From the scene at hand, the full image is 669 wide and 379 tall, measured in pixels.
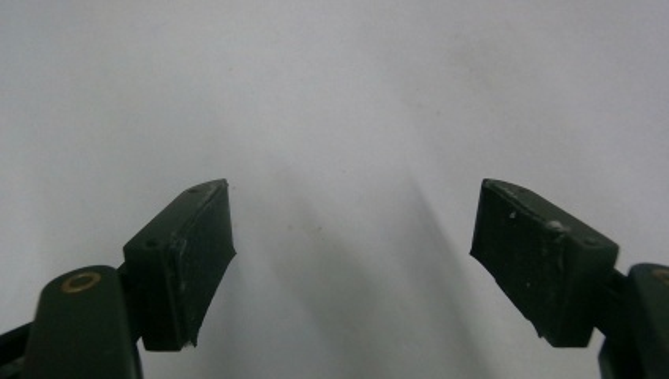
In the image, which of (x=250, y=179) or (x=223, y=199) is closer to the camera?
(x=223, y=199)

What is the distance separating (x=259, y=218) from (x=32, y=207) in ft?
0.27

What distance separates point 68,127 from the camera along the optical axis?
12.8cm

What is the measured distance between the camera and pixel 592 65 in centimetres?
14.1

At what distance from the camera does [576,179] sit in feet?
0.43

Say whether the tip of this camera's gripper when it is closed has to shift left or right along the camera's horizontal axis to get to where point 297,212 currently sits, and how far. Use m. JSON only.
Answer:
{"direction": "left", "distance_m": 0.022}

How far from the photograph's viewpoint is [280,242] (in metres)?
0.12

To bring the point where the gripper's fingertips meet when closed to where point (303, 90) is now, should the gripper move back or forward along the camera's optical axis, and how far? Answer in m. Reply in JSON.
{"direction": "forward", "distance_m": 0.022}

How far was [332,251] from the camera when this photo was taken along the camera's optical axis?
12.1 centimetres

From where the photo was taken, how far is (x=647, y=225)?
0.13 meters

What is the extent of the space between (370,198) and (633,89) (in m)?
0.12

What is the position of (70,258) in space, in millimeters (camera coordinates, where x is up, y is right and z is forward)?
(-24, -91, 118)

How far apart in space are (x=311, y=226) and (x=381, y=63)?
0.07 metres

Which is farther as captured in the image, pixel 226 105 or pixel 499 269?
pixel 226 105

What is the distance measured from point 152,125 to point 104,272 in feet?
0.27

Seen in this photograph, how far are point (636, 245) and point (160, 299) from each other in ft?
0.52

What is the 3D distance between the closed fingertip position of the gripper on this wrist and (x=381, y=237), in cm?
1.7

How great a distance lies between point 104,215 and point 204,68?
6.6cm

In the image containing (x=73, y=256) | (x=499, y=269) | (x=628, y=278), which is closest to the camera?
(x=628, y=278)

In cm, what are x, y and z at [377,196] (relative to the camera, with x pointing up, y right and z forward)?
(-0.3, 1.6, 12.6)

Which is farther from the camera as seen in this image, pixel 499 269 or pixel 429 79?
pixel 429 79

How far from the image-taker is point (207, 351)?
0.11m

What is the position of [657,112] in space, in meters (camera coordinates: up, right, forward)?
(0.031, 0.131, 0.138)

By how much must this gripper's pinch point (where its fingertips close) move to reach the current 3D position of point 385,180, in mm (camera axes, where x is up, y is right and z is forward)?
(10, 10, 15)

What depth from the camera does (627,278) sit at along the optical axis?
6.3cm

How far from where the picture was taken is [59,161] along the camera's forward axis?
125 mm

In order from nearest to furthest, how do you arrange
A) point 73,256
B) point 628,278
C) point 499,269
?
point 628,278 < point 499,269 < point 73,256
